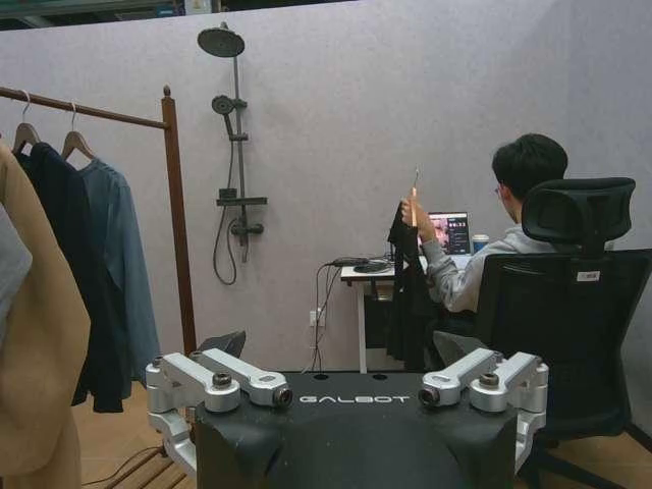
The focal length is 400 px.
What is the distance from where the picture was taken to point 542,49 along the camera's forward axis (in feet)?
7.137

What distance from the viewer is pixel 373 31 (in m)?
2.241

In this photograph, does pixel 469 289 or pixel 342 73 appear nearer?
pixel 469 289

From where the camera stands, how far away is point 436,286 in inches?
53.61

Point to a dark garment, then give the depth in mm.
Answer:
(408, 276), 1349 mm

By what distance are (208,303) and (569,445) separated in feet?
6.676

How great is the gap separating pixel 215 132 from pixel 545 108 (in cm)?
189.5

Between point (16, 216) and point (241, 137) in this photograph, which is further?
point (241, 137)

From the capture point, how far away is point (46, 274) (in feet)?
2.800

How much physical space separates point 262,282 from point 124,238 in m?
1.400

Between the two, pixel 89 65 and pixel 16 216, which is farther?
pixel 89 65

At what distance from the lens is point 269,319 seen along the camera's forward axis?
8.160 ft

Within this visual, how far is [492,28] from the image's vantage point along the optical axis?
218.5 centimetres

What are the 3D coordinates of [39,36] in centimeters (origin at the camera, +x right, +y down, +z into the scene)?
(-171.1, -127.3, 238.6)

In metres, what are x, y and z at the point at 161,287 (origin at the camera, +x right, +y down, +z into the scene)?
(-1.025, 0.260, 2.526)

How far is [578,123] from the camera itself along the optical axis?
2115mm

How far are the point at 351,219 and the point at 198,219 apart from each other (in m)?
0.944

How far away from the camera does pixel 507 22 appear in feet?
7.136
